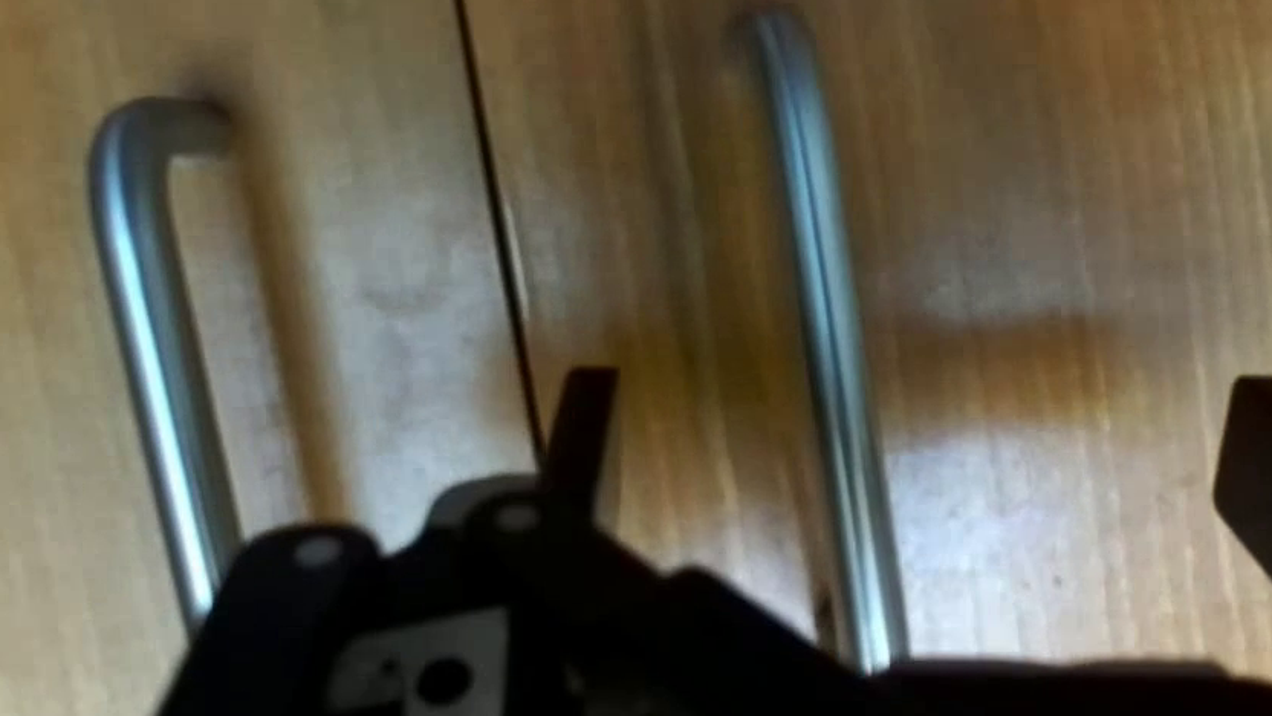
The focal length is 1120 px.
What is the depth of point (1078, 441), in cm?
18.3
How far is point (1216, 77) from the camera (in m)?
0.179
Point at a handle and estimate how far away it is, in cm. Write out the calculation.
Pixel: (158, 130)
Opposite edges: (158, 98), (170, 560)
Span in pixels = √((170 − 158)² + (560 − 98)²) = 462 px
Physical span ≈ 6.5 cm
Distance from the camera = focal length × physical span / span in pixels = 1120 × 6.5 / 462 = 15.8 cm
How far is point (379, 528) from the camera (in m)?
0.186
